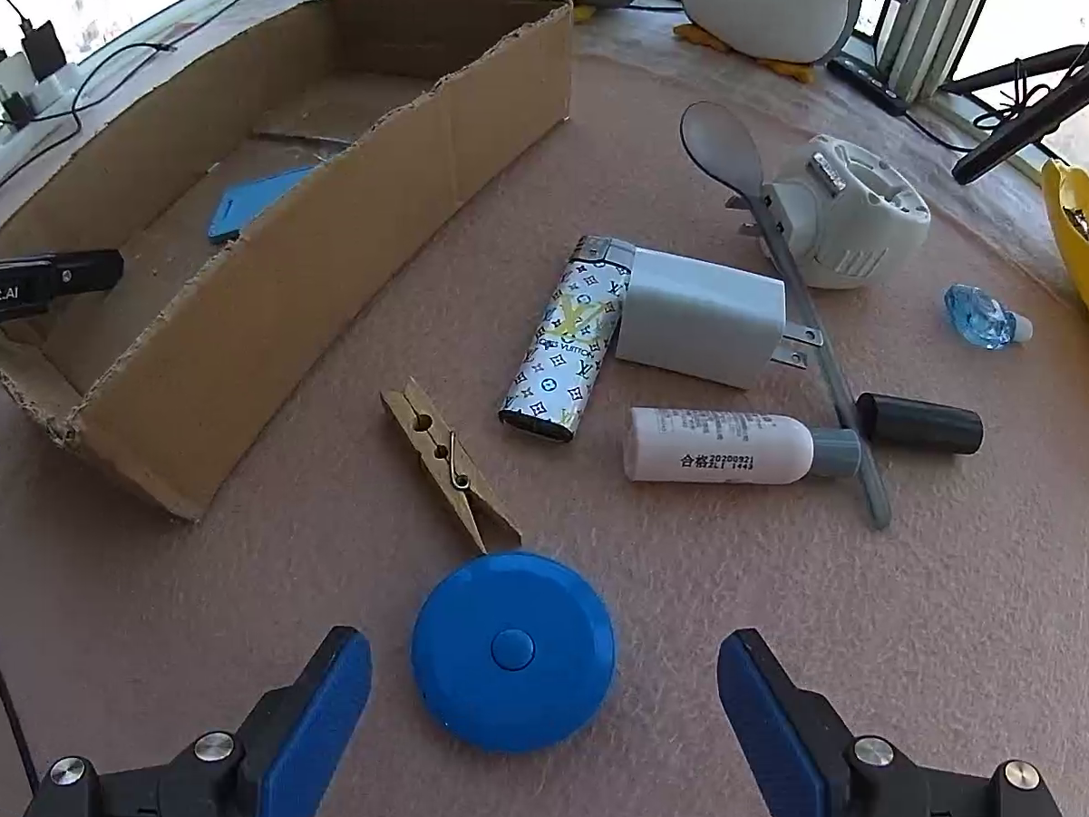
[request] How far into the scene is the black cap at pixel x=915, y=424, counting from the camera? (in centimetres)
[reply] 15 cm
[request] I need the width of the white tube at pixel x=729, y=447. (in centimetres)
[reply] 2 cm
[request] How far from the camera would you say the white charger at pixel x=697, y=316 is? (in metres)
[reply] 0.15 m
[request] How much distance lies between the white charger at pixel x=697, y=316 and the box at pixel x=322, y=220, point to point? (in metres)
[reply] 0.11 m
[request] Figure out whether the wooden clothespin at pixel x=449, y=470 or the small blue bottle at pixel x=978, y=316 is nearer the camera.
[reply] the wooden clothespin
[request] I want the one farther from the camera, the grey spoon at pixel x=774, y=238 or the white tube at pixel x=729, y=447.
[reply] the grey spoon
